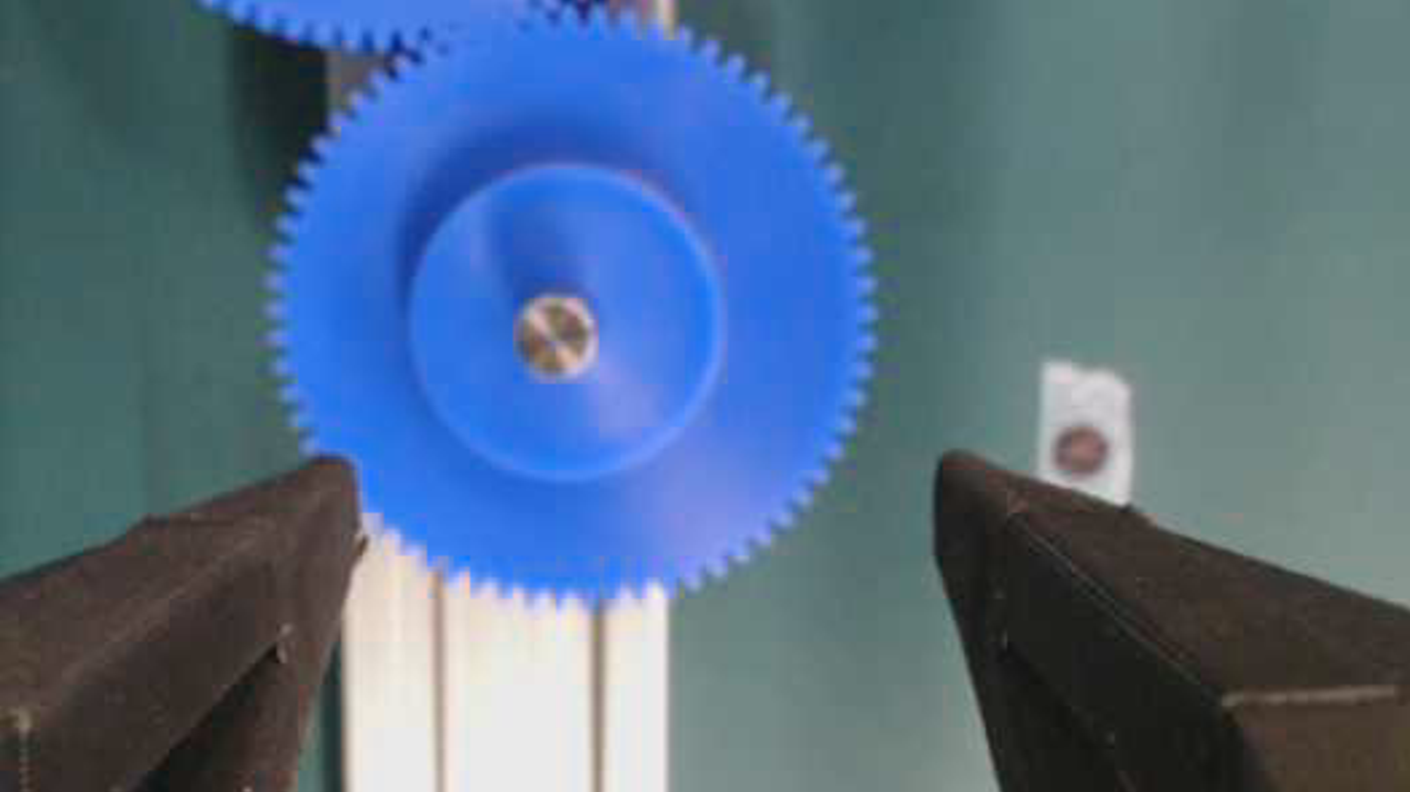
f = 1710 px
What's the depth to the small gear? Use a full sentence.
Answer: The small gear appears at a camera distance of 25.8 cm.
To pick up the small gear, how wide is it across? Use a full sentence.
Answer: Width-wise, the small gear comes in at 10.0 cm.
